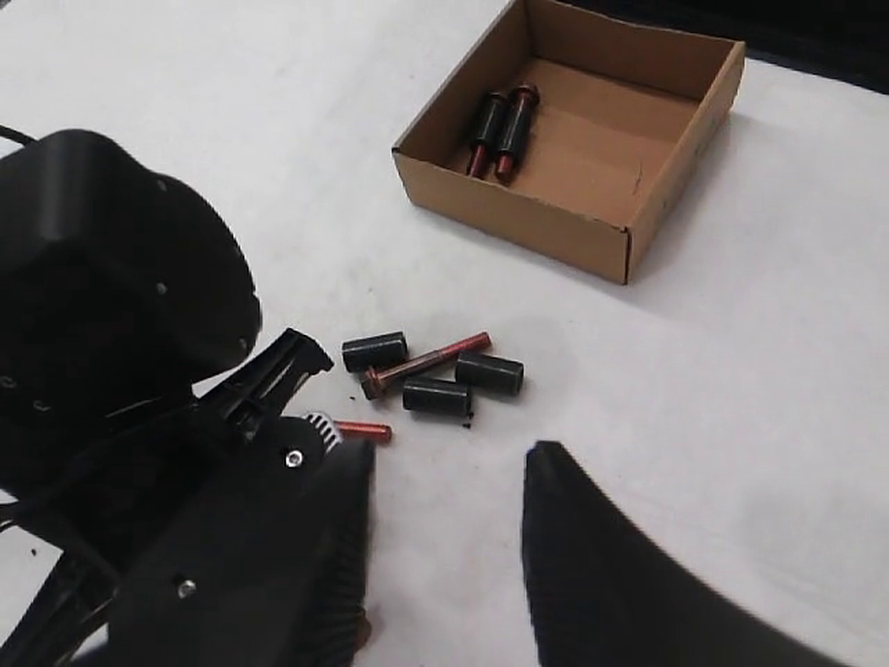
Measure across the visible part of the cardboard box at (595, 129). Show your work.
Actual size: about 14.9 cm
Edges: (451, 73), (693, 168)
Size in pixels = sqrt((693 - 451)^2 + (168 - 73)^2) = 260 px
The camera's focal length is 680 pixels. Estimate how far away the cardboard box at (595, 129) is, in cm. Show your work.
Depth = focal length * actual size / size in pixels = 680 * 14.9 / 260 = 39.0 cm
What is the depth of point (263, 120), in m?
0.49
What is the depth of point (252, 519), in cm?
18.3
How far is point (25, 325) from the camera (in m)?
0.15
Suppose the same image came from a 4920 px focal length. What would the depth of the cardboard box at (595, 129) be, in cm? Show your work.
Depth = focal length * actual size / size in pixels = 4920 * 14.9 / 260 = 282.0 cm
